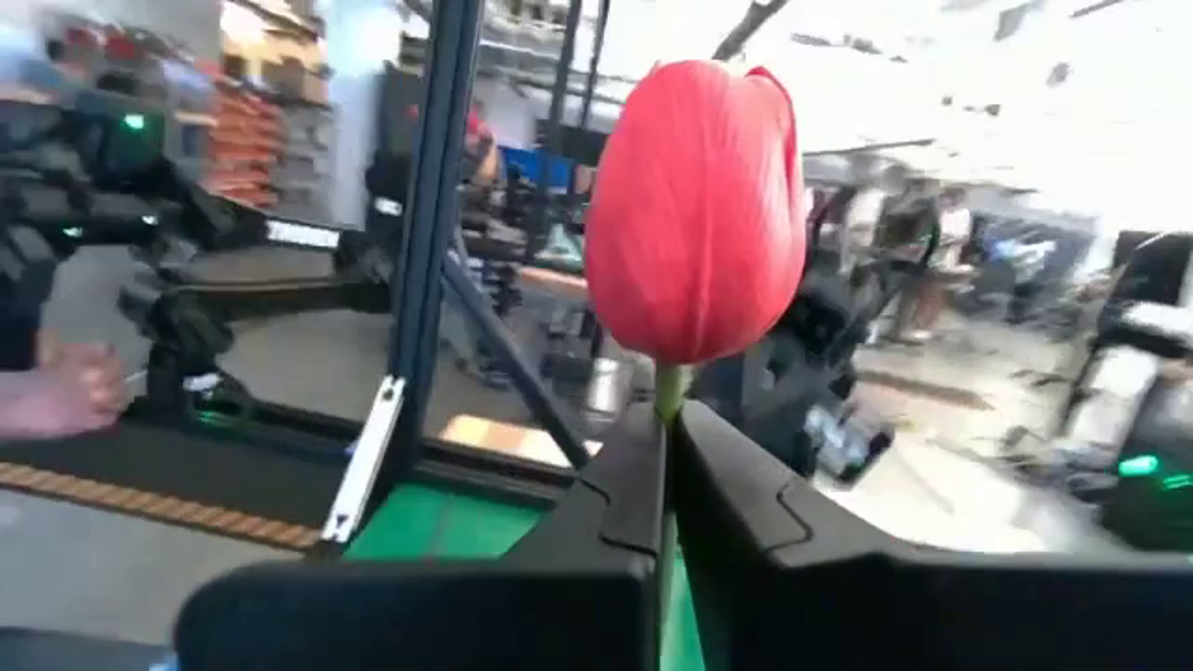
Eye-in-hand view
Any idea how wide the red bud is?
about 1.3 in

